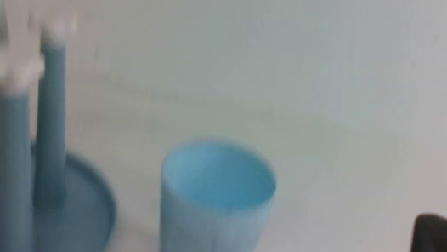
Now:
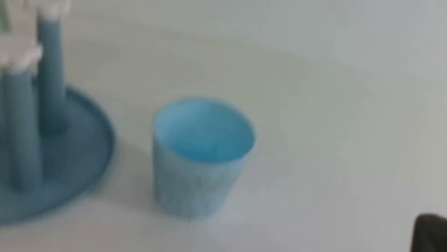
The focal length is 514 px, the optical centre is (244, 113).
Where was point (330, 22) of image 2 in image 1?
[337, 82]
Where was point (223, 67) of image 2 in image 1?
[230, 132]
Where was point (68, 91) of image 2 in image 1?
[66, 156]
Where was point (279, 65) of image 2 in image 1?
[288, 129]
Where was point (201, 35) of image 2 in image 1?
[205, 104]
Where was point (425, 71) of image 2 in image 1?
[440, 129]
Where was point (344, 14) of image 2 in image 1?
[351, 73]
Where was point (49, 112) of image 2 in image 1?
[45, 172]
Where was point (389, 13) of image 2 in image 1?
[397, 68]
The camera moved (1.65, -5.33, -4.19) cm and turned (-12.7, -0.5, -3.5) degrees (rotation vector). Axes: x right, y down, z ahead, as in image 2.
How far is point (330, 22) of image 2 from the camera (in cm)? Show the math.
Match in image 1: (337, 82)
Lens distortion: small
With the camera's turn undone = (337, 82) rotated by (12.7, 0.5, 3.5) degrees = (351, -30)
Shift in y = -30 − 22 = -52 px
Pixels from centre = -30 − 113 = -143 px
Depth = (focal length × move down − pixels from centre × move ahead) ÷ shift = (514 × (-5.33) − (-143) × (-4.19)) ÷ (-52) = (-2739.62 − 599.17) ÷ (-52) = -3338.79 ÷ (-52) = 64.2 cm
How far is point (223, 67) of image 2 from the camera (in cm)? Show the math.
Match in image 1: (230, 132)
Lens distortion: small
With the camera's turn undone = (230, 132) rotated by (12.7, 0.5, 3.5) degrees = (237, 16)
Shift in y = 16 − 67 = -51 px
Pixels from centre = 16 − 113 = -97 px
Depth = (focal length × move down − pixels from centre × move ahead) ÷ shift = (514 × (-5.33) − (-97) × (-4.19)) ÷ (-51) = (-2739.62 − 406.43) ÷ (-51) = -3146.05 ÷ (-51) = 61.7 cm
